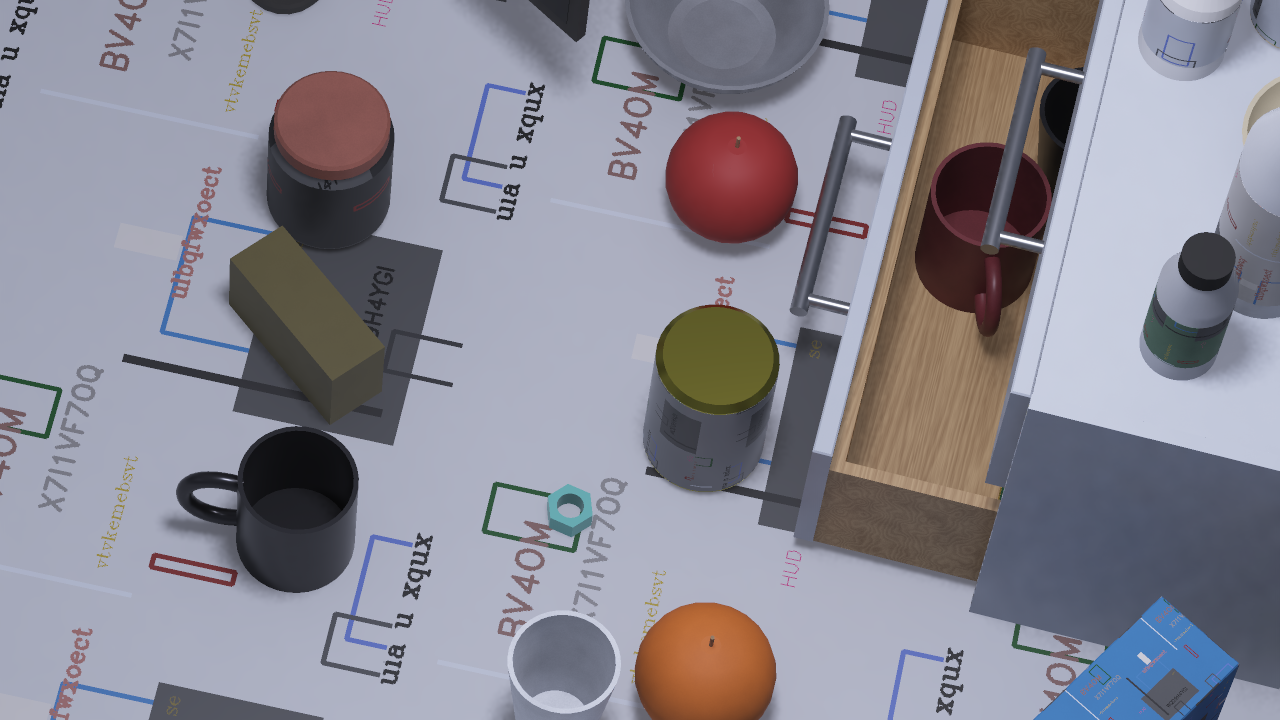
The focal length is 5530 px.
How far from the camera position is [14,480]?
3.323 metres

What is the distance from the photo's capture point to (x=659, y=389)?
3279 mm

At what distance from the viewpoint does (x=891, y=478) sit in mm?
3252

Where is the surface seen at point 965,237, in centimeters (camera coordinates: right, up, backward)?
(19.7, 7.4, -334.3)

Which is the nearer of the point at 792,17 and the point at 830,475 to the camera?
the point at 830,475

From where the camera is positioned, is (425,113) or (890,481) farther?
(425,113)

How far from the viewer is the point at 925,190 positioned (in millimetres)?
3452

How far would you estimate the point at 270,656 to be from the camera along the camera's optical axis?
328.1 cm

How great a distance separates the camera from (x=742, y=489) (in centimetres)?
335.7

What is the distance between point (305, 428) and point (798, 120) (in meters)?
0.416

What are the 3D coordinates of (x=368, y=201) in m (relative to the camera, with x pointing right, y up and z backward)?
(-0.166, 0.097, -3.373)

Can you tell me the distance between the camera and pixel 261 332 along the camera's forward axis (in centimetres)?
336.9

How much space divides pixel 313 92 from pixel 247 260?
0.110 m

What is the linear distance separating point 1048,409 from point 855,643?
0.907 ft

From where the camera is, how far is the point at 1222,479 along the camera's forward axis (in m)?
3.115

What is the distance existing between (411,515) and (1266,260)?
0.568 metres

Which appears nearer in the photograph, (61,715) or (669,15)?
(61,715)
